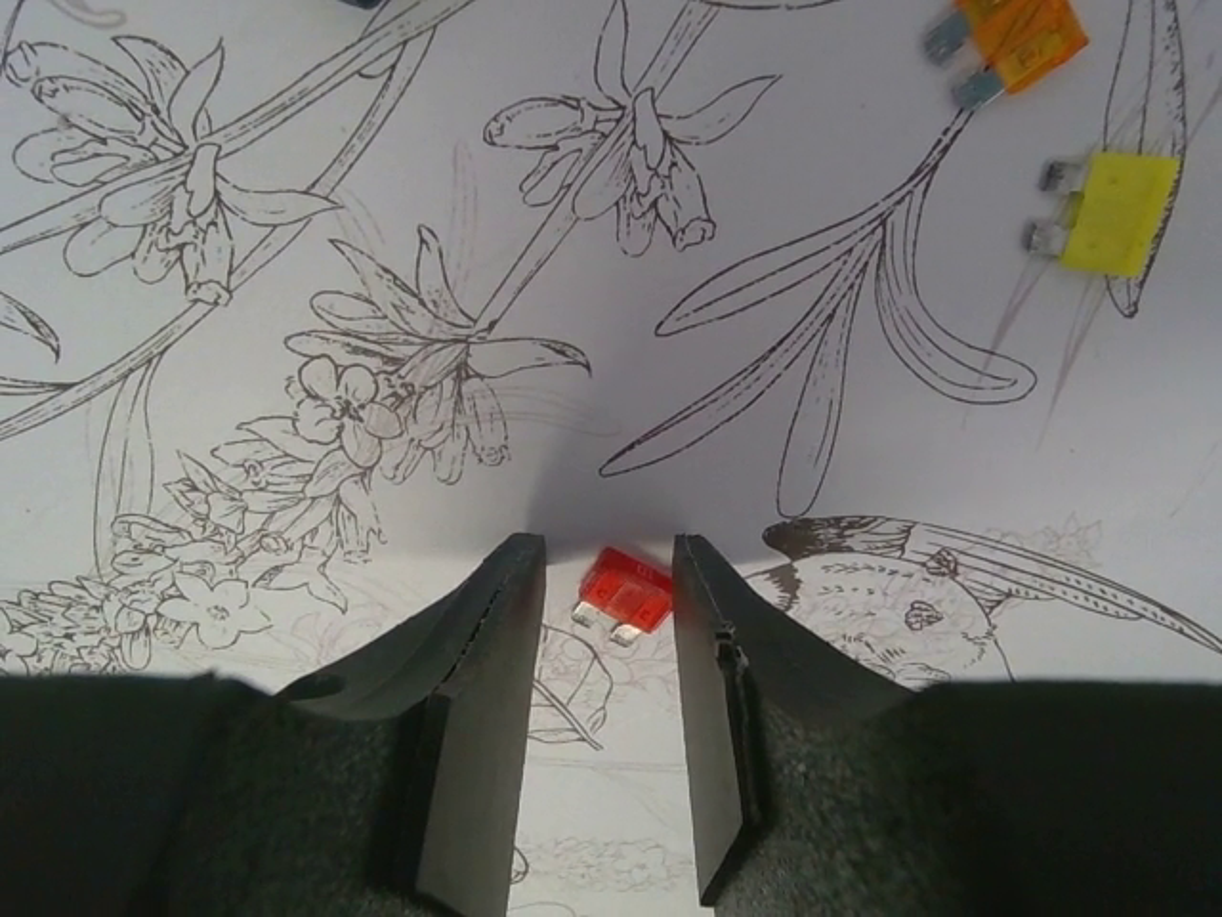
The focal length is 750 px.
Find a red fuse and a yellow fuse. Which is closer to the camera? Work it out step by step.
Red fuse: pixel (625, 591), depth ~ 15.1 cm
Yellow fuse: pixel (1104, 234), depth ~ 12.4 cm
Comparison: 12.4 < 15.1
Closer: yellow fuse
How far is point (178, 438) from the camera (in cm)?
14.3
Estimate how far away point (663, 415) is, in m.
0.140
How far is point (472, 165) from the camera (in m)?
0.123
